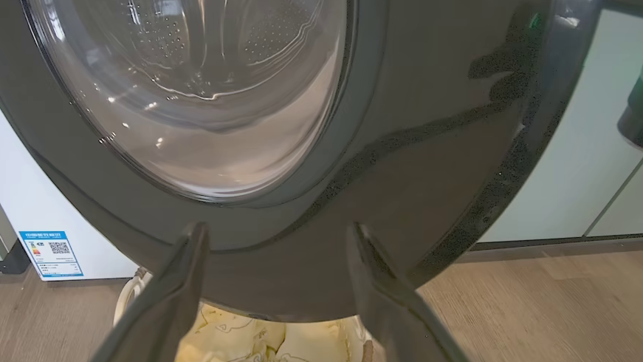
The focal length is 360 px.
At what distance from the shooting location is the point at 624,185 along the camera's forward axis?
0.70 m

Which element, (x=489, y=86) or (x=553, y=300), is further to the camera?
(x=553, y=300)

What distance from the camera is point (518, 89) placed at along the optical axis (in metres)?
0.10

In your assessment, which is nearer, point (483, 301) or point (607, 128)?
point (607, 128)

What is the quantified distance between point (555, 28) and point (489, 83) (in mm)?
20

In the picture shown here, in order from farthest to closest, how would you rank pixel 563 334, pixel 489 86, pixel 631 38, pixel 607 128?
pixel 563 334, pixel 607 128, pixel 631 38, pixel 489 86

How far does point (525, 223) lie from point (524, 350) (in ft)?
0.72

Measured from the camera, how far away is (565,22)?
0.10 metres

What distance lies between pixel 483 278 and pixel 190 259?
790mm

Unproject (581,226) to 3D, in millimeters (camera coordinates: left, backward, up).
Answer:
(-510, -761, -89)

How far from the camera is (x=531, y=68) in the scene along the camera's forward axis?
100mm

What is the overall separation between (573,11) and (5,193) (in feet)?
1.98

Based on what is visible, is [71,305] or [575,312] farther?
[575,312]

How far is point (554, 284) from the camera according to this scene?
785 mm

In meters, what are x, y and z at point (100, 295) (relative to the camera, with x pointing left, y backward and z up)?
(0.380, -0.587, -0.198)

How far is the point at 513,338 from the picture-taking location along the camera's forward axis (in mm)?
661

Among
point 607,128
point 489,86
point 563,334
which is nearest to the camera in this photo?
point 489,86

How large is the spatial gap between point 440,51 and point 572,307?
2.691 feet

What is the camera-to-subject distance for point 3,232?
48.7cm

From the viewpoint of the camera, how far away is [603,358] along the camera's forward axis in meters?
0.65

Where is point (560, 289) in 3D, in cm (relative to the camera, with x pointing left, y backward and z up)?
(-48.1, -77.7, -21.9)

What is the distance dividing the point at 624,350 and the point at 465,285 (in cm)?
28.0

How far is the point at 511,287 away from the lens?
2.496ft
